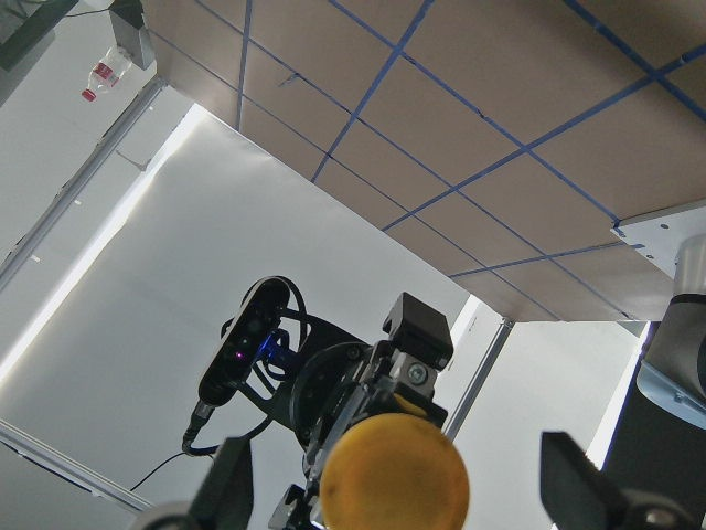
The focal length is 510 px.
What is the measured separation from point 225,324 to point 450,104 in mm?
565

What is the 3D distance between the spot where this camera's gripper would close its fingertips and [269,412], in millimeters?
190

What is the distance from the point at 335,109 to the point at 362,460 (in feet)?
2.99

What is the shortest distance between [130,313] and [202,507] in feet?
8.22

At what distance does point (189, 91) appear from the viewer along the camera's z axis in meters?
1.33

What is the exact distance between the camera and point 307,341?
1.115 ft

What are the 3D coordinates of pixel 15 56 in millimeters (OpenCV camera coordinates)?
(-693, -425, 1040)

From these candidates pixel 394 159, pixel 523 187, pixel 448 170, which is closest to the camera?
pixel 523 187

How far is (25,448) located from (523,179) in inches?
50.54

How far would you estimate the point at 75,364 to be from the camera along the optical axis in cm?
233.1

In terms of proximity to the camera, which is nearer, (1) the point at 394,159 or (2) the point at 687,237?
(2) the point at 687,237

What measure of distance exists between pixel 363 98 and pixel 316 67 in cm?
9.8

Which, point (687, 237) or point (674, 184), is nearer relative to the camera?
point (674, 184)

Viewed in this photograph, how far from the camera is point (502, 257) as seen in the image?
1168 mm

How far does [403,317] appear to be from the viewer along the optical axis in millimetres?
237

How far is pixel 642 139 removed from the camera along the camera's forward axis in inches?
24.76

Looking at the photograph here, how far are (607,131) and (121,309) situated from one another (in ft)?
7.44

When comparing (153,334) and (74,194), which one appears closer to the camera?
(74,194)

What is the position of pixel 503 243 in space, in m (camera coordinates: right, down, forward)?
(0.318, -0.046, 1.100)

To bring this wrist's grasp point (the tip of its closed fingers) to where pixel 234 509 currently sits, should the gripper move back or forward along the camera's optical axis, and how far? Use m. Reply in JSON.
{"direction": "back", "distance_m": 0.034}

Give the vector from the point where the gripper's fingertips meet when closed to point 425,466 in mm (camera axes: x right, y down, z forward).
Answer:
(9, 1, -11)

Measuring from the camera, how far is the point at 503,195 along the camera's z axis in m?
0.93

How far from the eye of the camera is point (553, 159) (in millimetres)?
760

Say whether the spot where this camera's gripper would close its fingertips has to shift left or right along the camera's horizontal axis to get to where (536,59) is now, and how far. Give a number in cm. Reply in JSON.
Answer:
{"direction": "right", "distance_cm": 20.4}

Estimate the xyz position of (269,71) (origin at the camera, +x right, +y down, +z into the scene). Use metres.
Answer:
(-0.166, -0.376, 0.995)

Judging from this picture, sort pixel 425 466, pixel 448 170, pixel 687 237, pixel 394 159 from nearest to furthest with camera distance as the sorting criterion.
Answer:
pixel 425 466 < pixel 687 237 < pixel 448 170 < pixel 394 159

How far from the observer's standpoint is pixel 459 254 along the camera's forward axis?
129.1 centimetres
